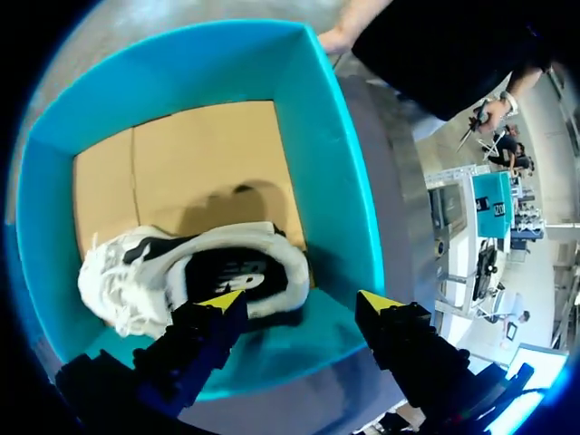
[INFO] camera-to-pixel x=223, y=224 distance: 21.1cm
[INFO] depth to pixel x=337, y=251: 17.8cm
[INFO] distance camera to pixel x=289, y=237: 23.9cm
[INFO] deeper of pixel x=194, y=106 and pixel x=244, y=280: Pixel x=194, y=106
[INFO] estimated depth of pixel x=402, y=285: 33.0cm
